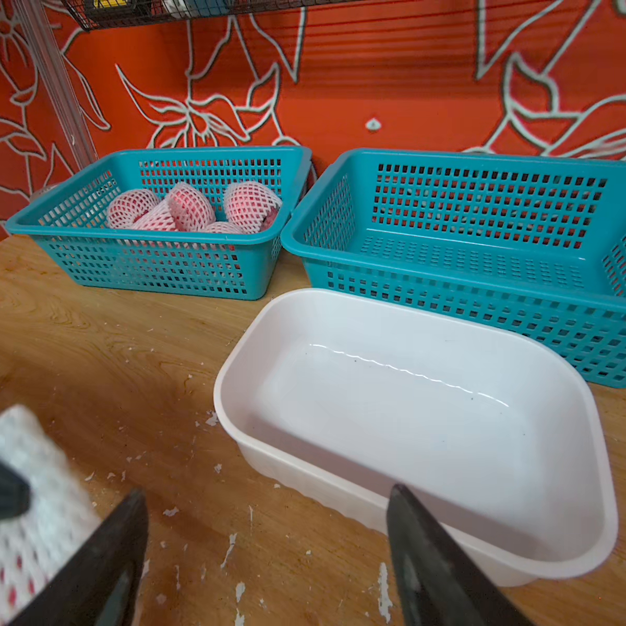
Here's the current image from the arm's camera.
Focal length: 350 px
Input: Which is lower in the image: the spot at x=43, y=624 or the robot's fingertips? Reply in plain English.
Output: The spot at x=43, y=624 is lower in the image.
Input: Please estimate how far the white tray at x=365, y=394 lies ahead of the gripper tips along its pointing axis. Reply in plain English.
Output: 0.193 m in the pointing direction.
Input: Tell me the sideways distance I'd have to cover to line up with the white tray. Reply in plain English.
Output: From here, 0.086 m to the right.
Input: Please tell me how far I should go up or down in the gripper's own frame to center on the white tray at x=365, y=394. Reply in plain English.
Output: You'd move 0.125 m down.
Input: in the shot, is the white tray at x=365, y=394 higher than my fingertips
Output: Yes.
